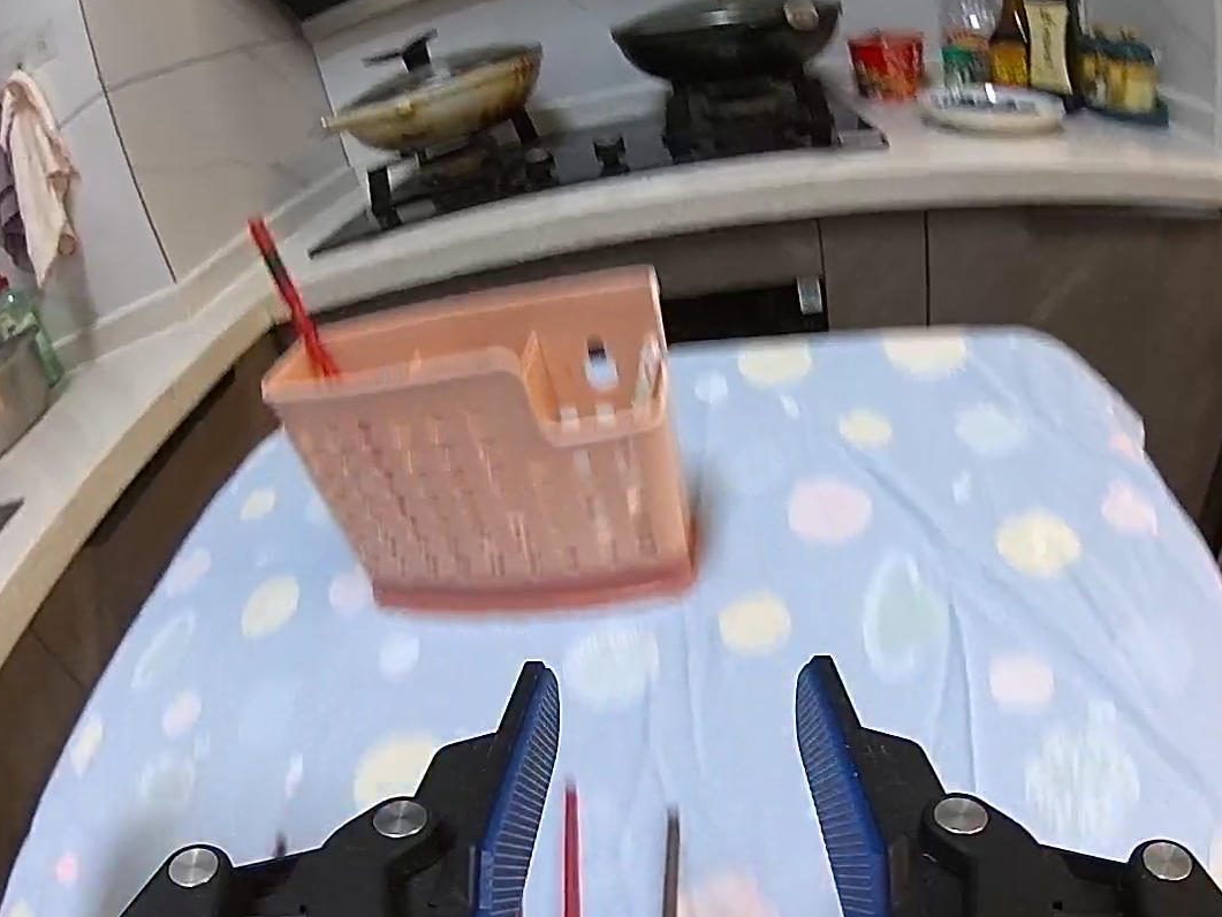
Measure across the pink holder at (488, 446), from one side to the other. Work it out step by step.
Physical size ≈ 15.8 cm
Edges: (454, 297), (498, 610)
Apparent size = √((498 − 454)² + (610 − 297)²) = 316 px
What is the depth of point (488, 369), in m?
0.267
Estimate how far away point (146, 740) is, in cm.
32.1
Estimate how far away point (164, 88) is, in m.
0.669
